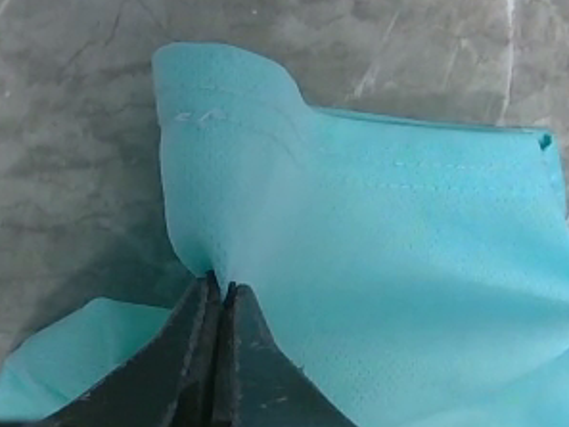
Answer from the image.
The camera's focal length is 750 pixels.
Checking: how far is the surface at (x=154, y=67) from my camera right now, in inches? Roughly 6.6 in
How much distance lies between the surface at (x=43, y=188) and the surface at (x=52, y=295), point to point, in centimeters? Roughly 2.8 cm
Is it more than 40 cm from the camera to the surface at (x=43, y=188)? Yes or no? No
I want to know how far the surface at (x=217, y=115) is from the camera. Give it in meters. Roughly 0.159 m
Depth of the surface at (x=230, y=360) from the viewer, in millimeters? Roughly 102 mm
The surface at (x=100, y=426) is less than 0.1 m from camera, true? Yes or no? Yes
